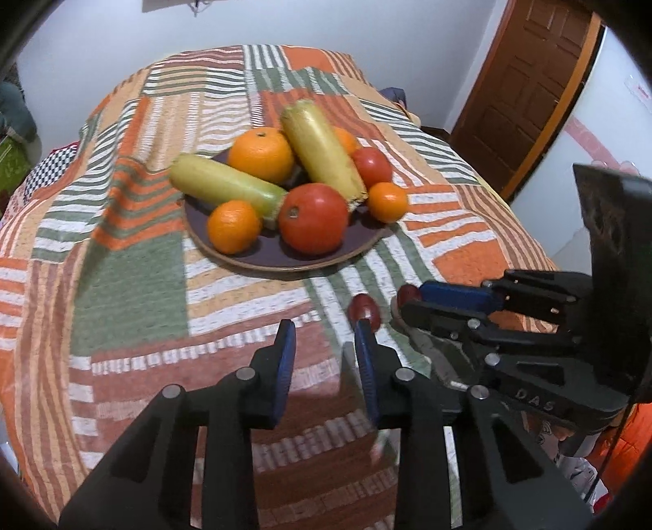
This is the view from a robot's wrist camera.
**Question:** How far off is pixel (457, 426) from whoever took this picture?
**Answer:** Roughly 6.0 cm from the viewpoint.

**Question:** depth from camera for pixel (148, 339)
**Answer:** Pixel (148, 339) sits about 13.1 cm away.

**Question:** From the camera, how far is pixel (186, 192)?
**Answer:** That's 18.2 cm.

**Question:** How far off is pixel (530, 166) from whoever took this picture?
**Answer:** It's roughly 85.5 cm from the lens.

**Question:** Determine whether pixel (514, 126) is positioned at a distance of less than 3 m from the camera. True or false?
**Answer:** True.

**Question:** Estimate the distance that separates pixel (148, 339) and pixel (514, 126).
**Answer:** Straight line: 218.2 cm.

